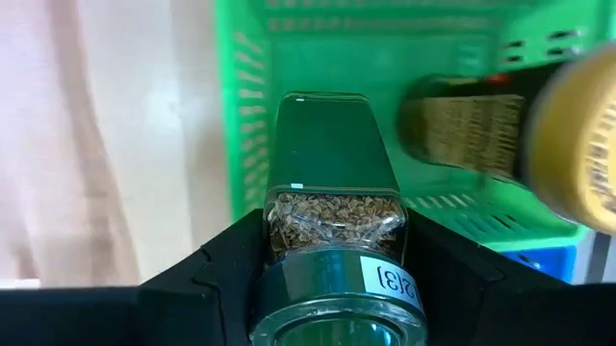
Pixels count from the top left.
* **the small spice jar near (335,253)–pixel (537,168) distance (centimeters):** 6
* **pixel (371,229)–pixel (352,66) distance (centimeters):** 11
* **pixel (133,248)–pixel (469,106) distance (centimeters):** 18
* **pixel (251,284)–pixel (168,242) distance (centimeters):** 12
* **the small spice jar near (335,253) compared to pixel (352,66), nearer:** small spice jar near (335,253)
* **pixel (469,106) range from camera (centimeters):** 12
* **sensor-to-pixel (251,284) distance (centimeters):** 8
* **depth at pixel (371,229) (centimeters):** 8
